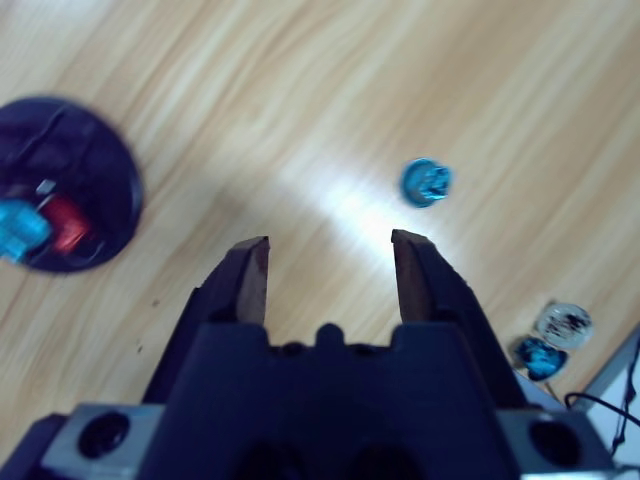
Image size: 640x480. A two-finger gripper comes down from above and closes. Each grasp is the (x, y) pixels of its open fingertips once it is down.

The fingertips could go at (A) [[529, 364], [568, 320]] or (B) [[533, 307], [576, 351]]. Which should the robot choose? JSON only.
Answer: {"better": "B", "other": "too_narrow"}

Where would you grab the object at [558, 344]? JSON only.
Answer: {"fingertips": [[508, 373], [584, 303]]}

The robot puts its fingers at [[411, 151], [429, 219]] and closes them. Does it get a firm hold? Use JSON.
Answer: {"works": true}

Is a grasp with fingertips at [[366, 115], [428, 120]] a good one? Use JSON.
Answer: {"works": false, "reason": "misses"}

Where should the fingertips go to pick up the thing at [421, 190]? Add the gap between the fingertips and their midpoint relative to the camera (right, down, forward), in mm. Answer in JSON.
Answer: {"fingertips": [[380, 180], [464, 187]], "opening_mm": 64, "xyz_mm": [69, -51, 215]}

